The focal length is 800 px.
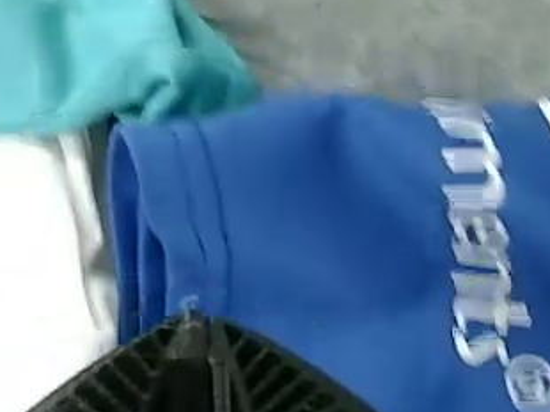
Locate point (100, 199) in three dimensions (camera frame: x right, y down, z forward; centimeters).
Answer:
(-4.7, -0.2, 21.4)

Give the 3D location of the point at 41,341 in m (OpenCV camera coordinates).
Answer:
(-0.059, 0.034, 0.201)

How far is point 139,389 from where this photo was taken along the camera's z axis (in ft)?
0.362

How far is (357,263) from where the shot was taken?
18.2 centimetres

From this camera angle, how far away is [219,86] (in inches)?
8.20

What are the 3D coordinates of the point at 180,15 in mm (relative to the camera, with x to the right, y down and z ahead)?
(-25, -51, 213)

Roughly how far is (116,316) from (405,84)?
102 millimetres

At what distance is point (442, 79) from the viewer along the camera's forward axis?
22.7 centimetres

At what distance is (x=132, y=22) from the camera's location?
8.31 inches

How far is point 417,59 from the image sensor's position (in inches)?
8.97

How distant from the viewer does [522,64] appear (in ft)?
0.740

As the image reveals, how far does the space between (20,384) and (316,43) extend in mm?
122

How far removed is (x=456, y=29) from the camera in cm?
22.8

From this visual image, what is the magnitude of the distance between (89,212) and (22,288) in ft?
0.085

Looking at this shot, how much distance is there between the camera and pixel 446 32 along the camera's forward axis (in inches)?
8.98

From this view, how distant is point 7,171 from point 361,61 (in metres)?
0.101

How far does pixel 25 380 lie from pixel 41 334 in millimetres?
13
